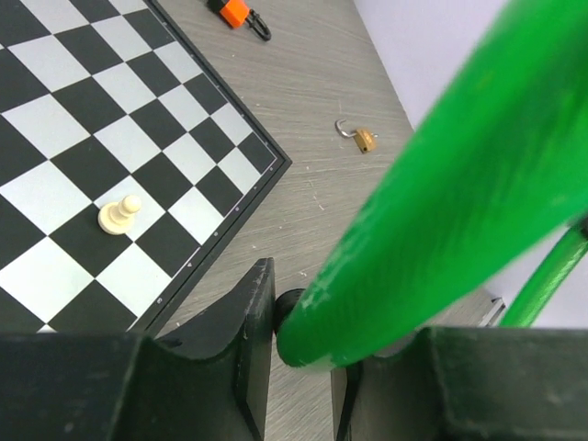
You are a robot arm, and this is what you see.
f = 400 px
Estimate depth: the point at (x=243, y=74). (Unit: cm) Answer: about 45.2cm
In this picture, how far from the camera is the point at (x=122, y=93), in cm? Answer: about 30.4cm
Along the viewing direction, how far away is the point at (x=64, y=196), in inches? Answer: about 9.7in
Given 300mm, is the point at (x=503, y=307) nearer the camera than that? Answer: no
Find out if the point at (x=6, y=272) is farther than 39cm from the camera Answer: no
